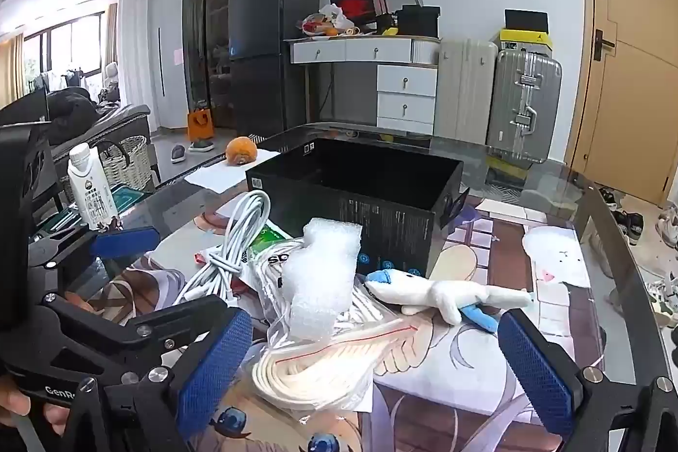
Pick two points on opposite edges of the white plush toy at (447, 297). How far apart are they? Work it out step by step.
True size ≈ 2.9 cm
Edges: (444, 321), (450, 280)
Size in pixels = √((450 - 444)² + (321 - 280)²) = 41 px
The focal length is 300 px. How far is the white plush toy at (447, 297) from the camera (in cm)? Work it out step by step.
Depth = focal length × true size / size in pixels = 300 × 2.9 / 41 = 21.2 cm
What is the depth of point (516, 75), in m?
1.208
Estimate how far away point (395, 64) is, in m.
1.472
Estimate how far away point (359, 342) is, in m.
0.156
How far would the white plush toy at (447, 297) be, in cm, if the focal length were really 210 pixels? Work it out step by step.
Depth = focal length × true size / size in pixels = 210 × 2.9 / 41 = 14.9 cm
